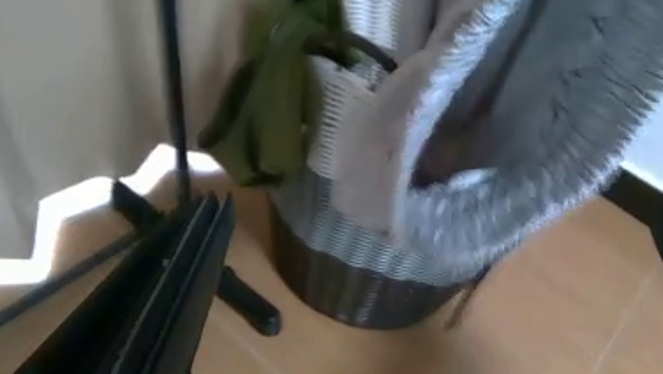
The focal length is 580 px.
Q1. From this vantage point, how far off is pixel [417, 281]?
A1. 79.4 cm

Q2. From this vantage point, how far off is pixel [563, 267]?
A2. 102.9 cm

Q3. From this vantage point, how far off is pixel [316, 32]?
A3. 59.0 cm

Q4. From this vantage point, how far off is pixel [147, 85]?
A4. 93.0 cm

